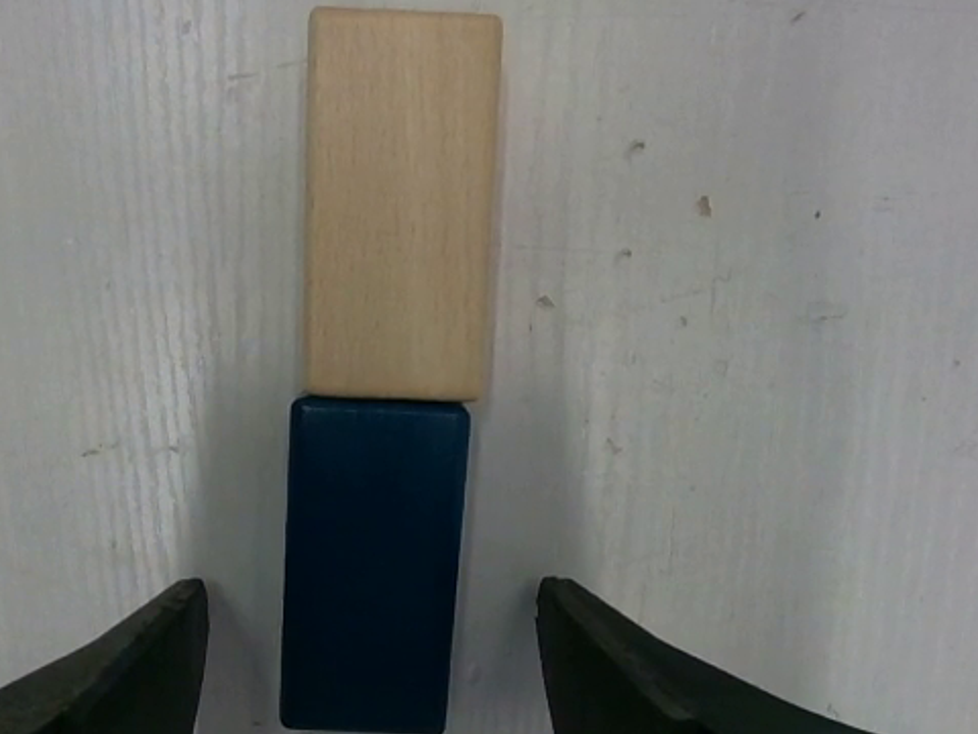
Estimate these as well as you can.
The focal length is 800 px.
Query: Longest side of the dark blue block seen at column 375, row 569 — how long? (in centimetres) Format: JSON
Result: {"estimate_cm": 5.8}
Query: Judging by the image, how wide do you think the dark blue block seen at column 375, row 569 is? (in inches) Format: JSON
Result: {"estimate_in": 1.1}
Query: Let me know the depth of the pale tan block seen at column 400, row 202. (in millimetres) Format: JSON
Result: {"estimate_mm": 127}
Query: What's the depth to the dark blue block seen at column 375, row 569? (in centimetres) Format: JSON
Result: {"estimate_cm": 13.7}
